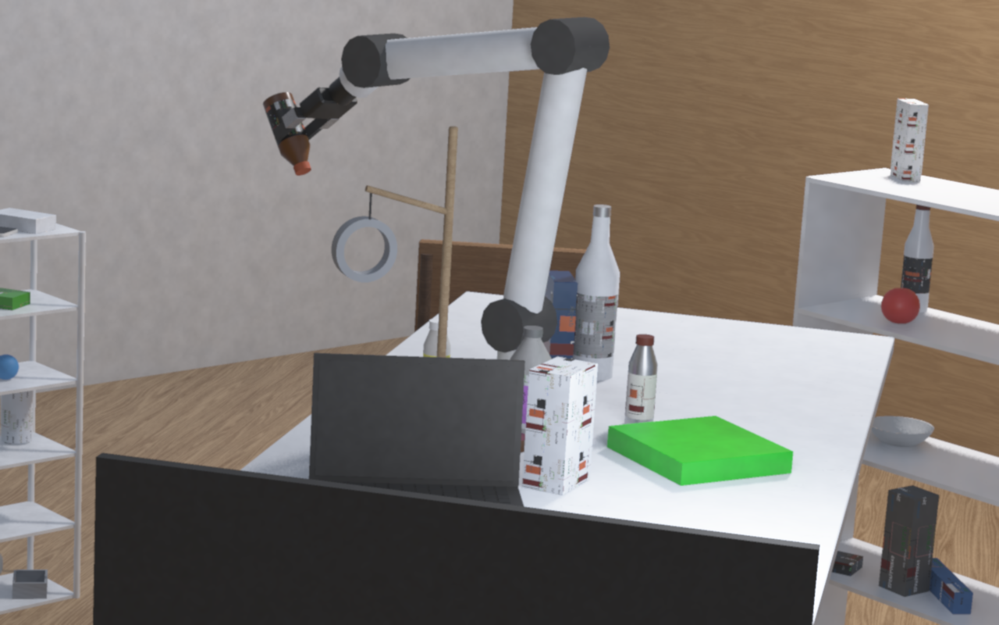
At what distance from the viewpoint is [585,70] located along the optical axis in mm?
3565

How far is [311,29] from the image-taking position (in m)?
7.189

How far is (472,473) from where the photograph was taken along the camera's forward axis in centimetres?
316.4

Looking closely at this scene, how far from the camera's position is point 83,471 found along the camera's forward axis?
6.002 m

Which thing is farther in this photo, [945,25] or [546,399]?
[945,25]

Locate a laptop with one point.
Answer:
(418,424)

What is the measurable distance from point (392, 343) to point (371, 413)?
4.500 meters

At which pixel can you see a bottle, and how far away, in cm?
(641, 381), 354.0 cm

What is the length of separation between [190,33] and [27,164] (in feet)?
2.250

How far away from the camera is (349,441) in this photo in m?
3.141

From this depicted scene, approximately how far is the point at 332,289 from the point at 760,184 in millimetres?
1500

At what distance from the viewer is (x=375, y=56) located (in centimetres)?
373.4

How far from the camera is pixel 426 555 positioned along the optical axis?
263.3 cm

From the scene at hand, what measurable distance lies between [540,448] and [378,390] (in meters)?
0.250

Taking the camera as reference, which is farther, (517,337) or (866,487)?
(866,487)

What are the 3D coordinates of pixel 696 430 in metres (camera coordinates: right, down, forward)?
(0.306, 0.184, 3.431)

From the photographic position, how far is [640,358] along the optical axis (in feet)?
11.607

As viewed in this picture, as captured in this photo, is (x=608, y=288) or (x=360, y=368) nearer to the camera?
(x=360, y=368)

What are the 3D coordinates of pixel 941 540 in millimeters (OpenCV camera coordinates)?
(1170, 602, 5848)
